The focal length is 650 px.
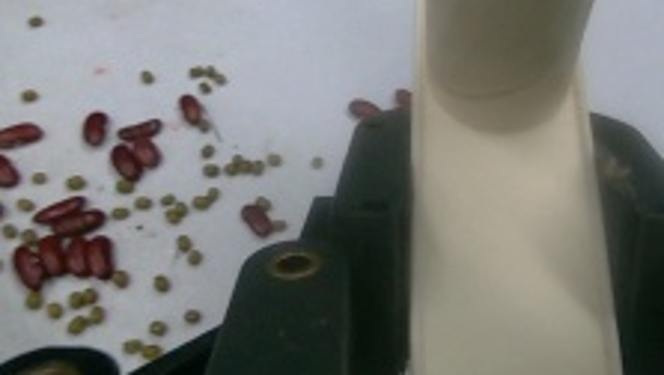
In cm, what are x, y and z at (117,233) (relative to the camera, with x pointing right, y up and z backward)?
(-7.0, -1.5, -23.1)

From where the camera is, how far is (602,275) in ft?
0.263

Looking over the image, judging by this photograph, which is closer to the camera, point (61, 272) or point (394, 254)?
point (394, 254)

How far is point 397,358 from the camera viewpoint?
8.3cm

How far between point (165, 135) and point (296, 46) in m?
0.071

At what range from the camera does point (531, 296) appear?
81 millimetres

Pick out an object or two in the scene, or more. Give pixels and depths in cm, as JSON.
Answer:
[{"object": "brush stem", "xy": [510, 281], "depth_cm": 8.2}]

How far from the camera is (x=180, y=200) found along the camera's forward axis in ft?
0.785

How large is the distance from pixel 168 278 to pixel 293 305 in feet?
0.526

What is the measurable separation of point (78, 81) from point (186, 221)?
0.083 metres

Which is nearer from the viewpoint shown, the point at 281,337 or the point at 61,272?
the point at 281,337

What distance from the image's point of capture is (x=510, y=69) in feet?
0.304

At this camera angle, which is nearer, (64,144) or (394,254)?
(394,254)

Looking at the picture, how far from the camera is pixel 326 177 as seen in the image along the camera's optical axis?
0.809ft

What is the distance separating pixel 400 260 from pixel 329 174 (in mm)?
166

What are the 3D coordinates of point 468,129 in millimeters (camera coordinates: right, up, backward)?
(21, 9, -96)

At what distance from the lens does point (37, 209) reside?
0.775ft

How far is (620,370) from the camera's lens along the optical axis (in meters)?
0.074
